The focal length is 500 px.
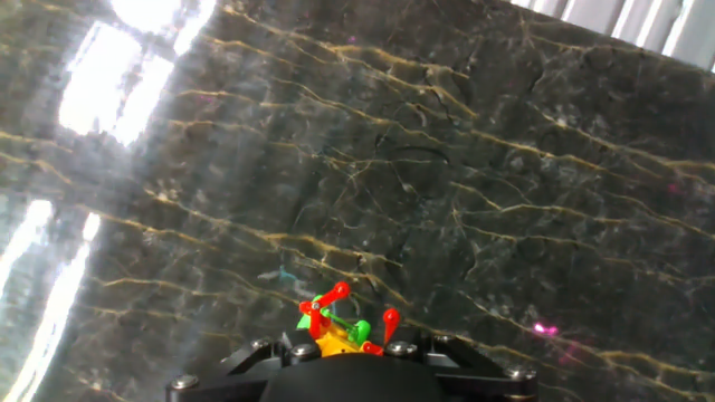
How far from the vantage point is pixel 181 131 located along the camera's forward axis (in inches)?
14.74

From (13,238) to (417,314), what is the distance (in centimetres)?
30.3

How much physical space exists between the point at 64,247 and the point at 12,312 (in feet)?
0.202

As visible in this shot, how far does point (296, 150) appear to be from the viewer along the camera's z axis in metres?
0.373

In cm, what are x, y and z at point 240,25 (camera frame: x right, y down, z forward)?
(-8.9, -12.7, 37.4)

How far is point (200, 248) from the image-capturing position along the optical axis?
0.373m

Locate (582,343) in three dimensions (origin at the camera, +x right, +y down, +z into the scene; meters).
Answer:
(0.161, 0.107, 0.369)

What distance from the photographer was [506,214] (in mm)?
371

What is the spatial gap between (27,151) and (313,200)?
21.5 centimetres

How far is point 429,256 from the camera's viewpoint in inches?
14.62

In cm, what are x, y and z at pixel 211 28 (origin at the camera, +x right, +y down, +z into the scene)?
(-11.0, -12.4, 37.5)

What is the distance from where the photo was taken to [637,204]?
37.0 centimetres

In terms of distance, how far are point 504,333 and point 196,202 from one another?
0.246 metres

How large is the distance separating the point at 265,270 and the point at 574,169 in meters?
0.239

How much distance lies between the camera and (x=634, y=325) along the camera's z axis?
369 mm

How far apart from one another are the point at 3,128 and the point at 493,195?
14.40 inches

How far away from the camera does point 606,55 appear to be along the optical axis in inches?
14.64

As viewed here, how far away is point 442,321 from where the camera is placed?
0.370m
